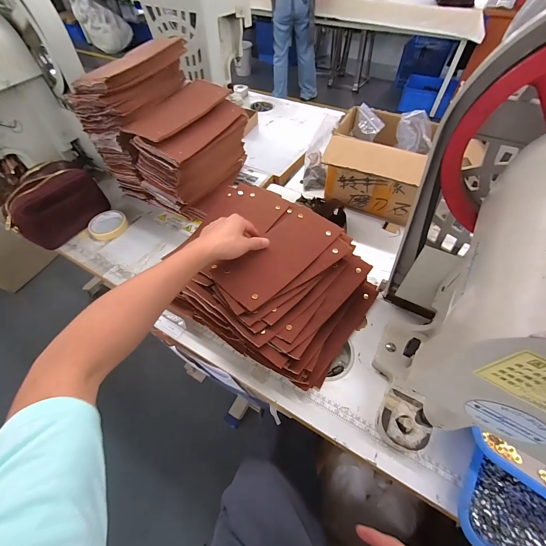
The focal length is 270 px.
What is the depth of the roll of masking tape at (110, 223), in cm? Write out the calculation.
Endpoints: (89, 234), (125, 216)
Physical size ≈ 10.6 cm
Apparent size = √((125 - 89)² + (234 - 216)²) = 40 px
Depth = focal length × physical size / apparent size = 270 × 10.6 / 40 = 71.5 cm
